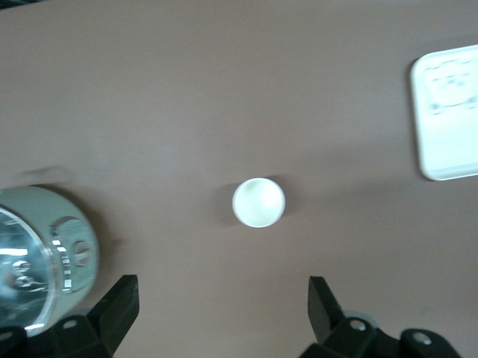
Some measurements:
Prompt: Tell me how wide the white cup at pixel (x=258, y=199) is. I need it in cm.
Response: about 8.2 cm

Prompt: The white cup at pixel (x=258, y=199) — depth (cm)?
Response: about 50.7 cm

